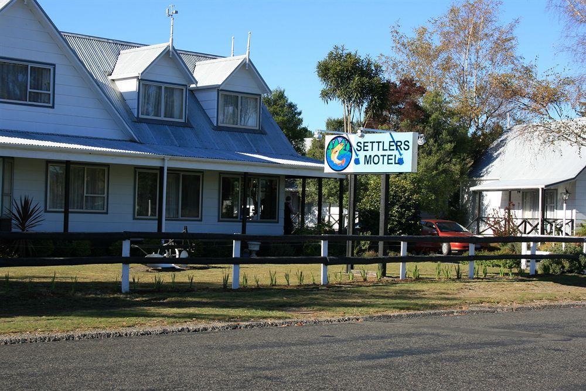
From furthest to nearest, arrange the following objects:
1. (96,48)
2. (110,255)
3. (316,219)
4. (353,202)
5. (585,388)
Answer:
(316,219)
(96,48)
(110,255)
(353,202)
(585,388)

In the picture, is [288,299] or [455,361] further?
[288,299]

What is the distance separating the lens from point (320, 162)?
28.0m

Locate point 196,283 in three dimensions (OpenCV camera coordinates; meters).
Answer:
(-2.06, 1.87, 15.20)

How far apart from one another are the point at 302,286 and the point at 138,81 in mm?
13260

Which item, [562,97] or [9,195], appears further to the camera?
[562,97]

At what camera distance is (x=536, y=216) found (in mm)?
36375

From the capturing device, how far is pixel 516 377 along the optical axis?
754cm

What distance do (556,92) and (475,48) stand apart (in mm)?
23400

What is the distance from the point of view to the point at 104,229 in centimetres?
2380

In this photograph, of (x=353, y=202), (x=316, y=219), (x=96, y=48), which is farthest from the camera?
(x=316, y=219)

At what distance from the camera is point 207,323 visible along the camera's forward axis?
34.4 ft

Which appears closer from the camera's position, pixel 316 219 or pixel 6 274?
pixel 6 274

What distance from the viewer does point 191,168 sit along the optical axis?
2339cm

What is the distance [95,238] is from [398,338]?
248 inches

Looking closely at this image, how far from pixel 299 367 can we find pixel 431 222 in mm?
24633

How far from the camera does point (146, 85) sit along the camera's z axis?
2584cm

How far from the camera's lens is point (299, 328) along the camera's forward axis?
10.6 meters

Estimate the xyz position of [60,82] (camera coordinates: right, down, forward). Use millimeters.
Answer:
(-7372, -3579, 22609)

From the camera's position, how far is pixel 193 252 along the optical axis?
73.2 feet

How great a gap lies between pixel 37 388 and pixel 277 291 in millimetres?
8027

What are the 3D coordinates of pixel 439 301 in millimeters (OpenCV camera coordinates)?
(2855, 2069, 13859)

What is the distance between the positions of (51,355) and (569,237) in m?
14.9
